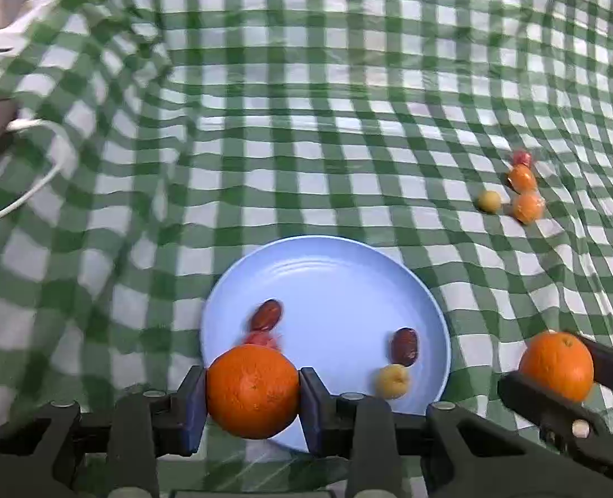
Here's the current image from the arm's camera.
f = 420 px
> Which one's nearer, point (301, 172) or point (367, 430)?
Point (367, 430).
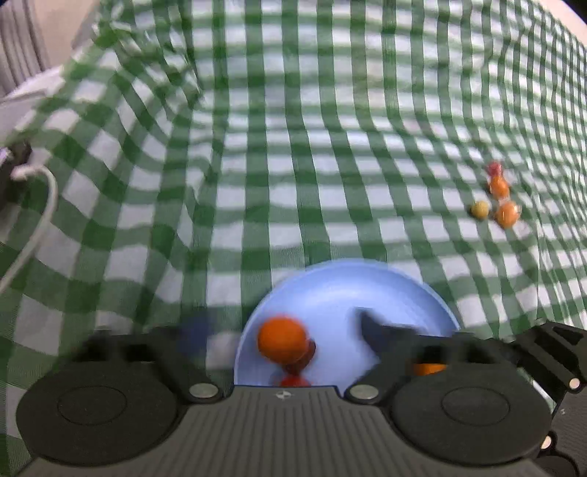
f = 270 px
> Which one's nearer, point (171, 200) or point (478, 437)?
Point (478, 437).
